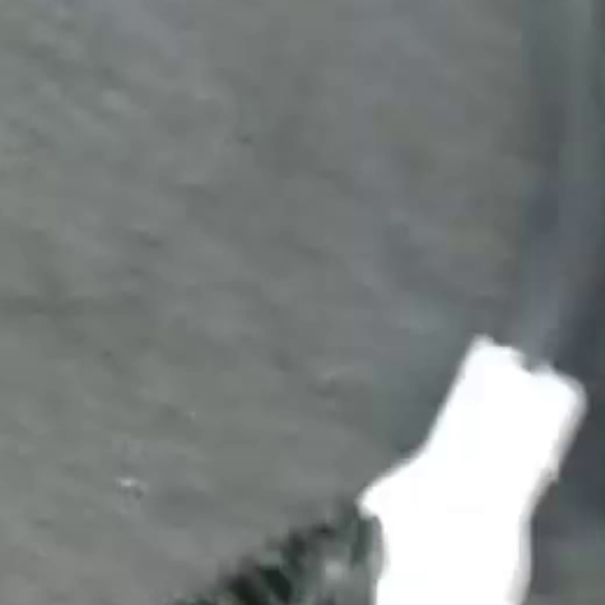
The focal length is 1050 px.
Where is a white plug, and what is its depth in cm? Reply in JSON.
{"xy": [454, 508], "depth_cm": 11.4}
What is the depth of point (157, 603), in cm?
14.3
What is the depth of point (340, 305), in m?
0.105
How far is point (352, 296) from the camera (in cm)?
10.4
